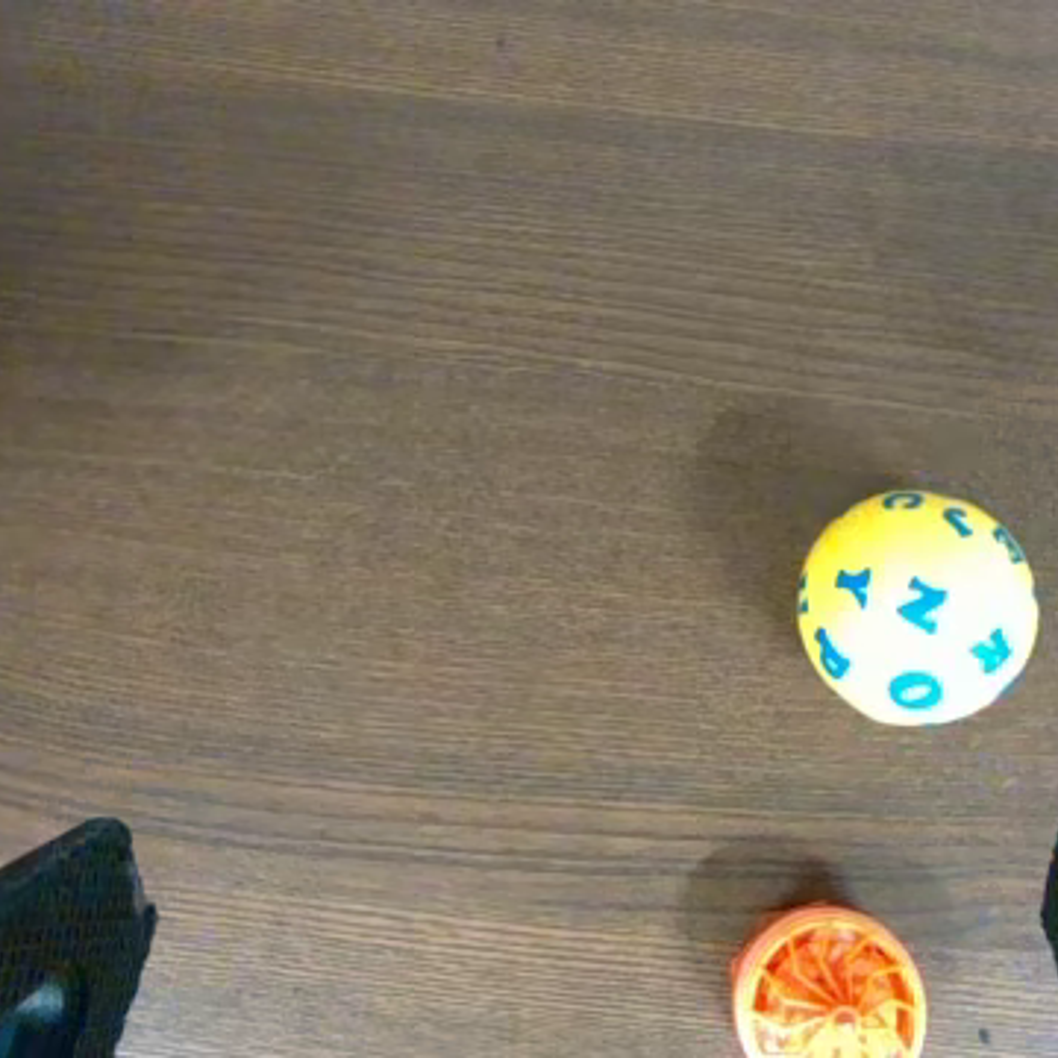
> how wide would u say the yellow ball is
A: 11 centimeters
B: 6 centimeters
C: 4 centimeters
B
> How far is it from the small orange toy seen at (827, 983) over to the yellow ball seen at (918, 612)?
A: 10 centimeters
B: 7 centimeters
A
